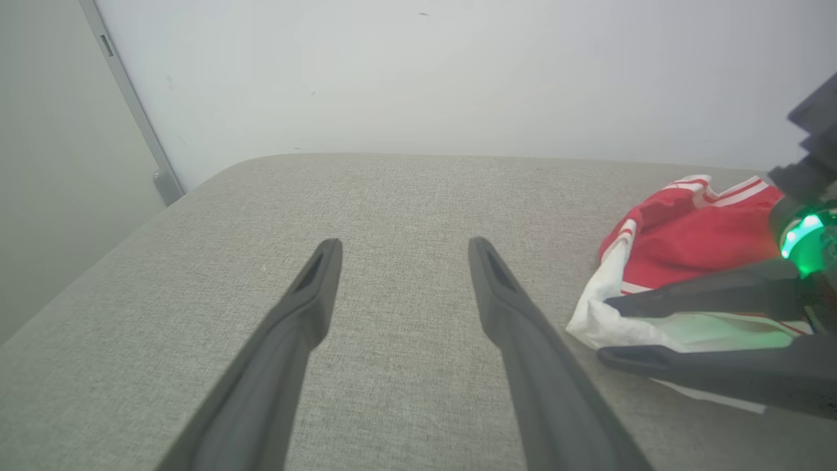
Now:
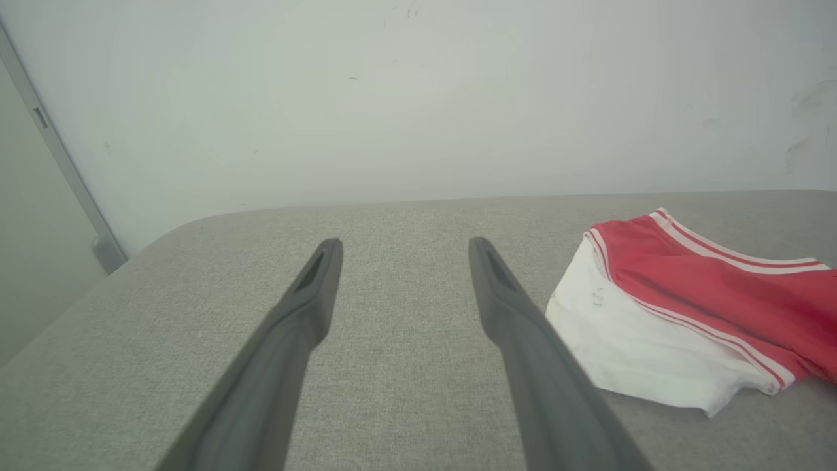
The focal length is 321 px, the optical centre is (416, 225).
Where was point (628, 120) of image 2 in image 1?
[733, 84]
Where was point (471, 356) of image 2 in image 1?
[557, 324]
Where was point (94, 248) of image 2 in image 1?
[155, 181]
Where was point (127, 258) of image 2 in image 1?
[184, 191]
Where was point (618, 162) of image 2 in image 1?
[712, 132]
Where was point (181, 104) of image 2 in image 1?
[241, 37]
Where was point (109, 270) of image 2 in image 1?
[167, 202]
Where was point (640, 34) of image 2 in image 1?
out of view
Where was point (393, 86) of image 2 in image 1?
[466, 24]
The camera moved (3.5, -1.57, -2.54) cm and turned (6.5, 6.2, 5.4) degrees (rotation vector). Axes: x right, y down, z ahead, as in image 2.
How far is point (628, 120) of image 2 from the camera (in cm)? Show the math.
Match in image 1: (733, 84)
Lens distortion: too large to triangulate
Depth ≈ 57.5 cm
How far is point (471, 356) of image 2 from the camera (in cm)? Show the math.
Match in image 1: (557, 324)
Lens distortion: small
Corrected for the turn = (557, 324) rotated by (-6.5, -6.2, -5.4) degrees = (532, 348)
Disparity in x = 532 − 471 = 61 px
Pixels from centre = 532 − 416 = 116 px
Depth = (focal length × move right − pixels from centre × move ahead) / disparity = (321 × 3.5 − 116 × (-2.54)) / 61 = (1123.5 − (-294.64)) / 61 = 1418.14 / 61 = 23.2 cm
